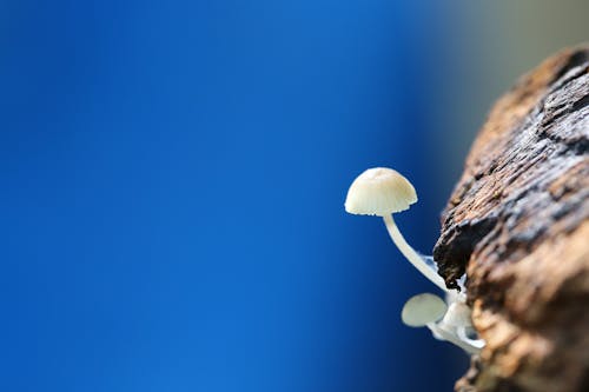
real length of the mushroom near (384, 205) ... 18 mm
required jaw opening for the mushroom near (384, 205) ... 9 mm
